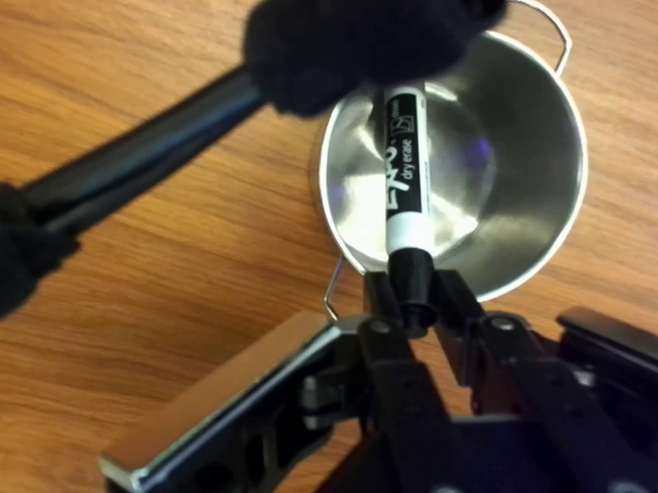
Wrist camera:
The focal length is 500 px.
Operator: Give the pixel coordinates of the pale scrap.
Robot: I can't see the pale scrap here.
Operator: Can you see the squat metal mug cup? Yes or no?
Robot: Yes
Operator: Distance of the point at x=301, y=333 from the lens in cm?
Robot: That's 12.1 cm.
Operator: Looking at this photo, what's the depth of the marker in cm?
Robot: Maybe 17.9 cm.
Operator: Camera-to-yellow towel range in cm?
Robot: The camera can't see the yellow towel from here.
